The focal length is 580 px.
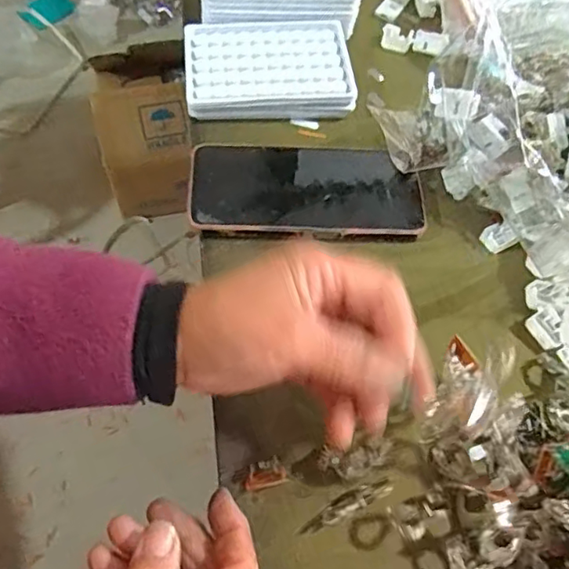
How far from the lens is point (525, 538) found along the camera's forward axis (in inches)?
11.83

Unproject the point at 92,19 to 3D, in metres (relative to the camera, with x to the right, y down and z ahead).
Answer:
(-0.495, -0.678, 1.547)

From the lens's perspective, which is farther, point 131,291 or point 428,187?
point 428,187

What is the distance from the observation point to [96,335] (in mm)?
276

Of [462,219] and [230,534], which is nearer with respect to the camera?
[230,534]

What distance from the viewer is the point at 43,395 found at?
0.999 feet

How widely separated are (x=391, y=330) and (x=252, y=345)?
7.0 cm

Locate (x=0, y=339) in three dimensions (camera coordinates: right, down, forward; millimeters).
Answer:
(-135, 27, 277)

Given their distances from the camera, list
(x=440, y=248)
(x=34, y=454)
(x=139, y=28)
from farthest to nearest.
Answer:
(x=139, y=28)
(x=34, y=454)
(x=440, y=248)

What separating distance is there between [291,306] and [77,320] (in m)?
0.102

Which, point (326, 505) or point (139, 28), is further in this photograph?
point (139, 28)

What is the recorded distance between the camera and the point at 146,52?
122.5cm

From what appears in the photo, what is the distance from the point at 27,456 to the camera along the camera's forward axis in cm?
104.4

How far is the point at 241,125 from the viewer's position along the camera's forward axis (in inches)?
18.40

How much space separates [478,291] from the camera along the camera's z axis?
0.401 meters

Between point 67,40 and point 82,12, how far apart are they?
95 mm

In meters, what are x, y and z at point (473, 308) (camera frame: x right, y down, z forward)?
(0.128, 0.017, 0.394)

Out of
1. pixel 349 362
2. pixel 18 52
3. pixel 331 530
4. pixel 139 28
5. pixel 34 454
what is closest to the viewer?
pixel 349 362

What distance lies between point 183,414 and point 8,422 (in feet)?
1.061

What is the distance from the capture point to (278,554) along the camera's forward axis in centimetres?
30.6

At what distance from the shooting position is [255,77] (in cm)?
47.0

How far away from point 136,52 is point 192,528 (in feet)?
3.760

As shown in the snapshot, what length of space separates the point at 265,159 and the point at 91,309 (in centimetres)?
21.8
